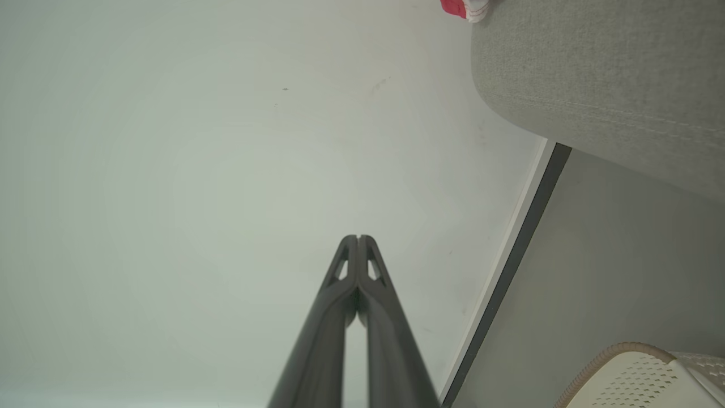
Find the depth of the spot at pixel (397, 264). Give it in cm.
Roughly 69.9cm.
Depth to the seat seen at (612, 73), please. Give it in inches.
Roughly 6.4in.
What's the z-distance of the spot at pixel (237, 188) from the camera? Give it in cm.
Roughly 57.8cm.
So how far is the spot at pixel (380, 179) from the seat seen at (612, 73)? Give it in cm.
Roughly 44.2cm.
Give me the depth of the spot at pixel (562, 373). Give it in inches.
Roughly 22.3in.
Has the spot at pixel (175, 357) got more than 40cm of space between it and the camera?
Yes.
